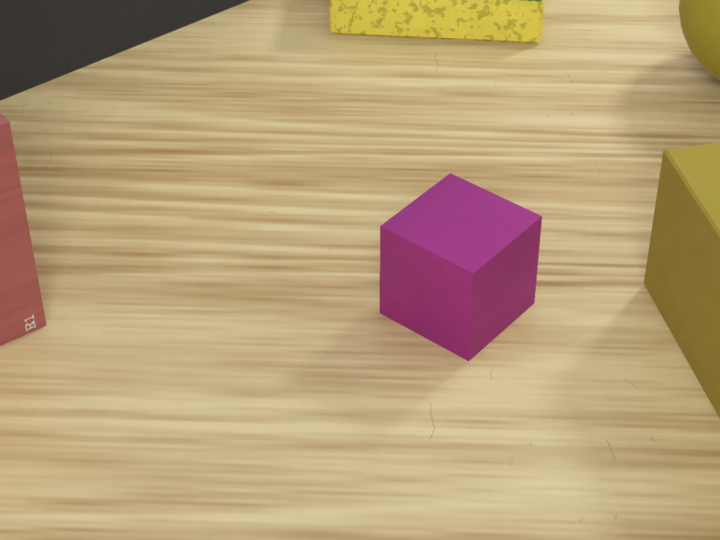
Measured from the camera, the cube at (458, 265) is forty-six centimetres away.
In camera coordinates, the point at (683, 311) has a depth of forty-seven centimetres.
The distance from the camera to the point at (439, 23) comes out to sixty-two centimetres.
From the lens, the point at (463, 303) is about forty-six centimetres away.
The depth of the point at (425, 228) is forty-seven centimetres.
